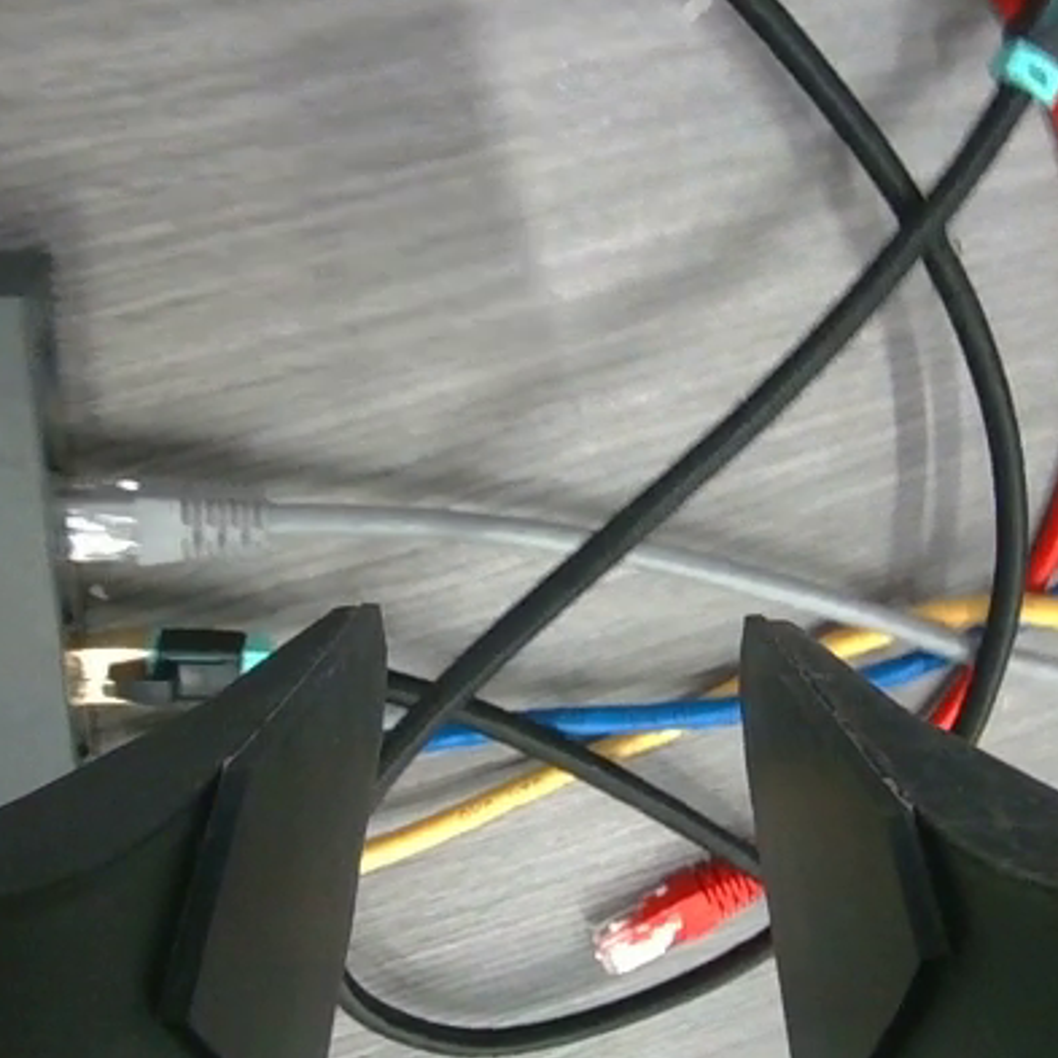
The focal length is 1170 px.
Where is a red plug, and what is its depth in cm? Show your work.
Location: (709, 892)
Opposite edges: (601, 966), (739, 871)
Span in pixels = √((739 − 601)² + (966 − 871)²) = 168 px
True span ≈ 4.0 cm
Distance = focal length × true span ÷ span in pixels = 1170 × 4.0 ÷ 168 = 27.9 cm
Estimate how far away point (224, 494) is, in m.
0.201
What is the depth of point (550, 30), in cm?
19.4
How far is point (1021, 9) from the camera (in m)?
0.195
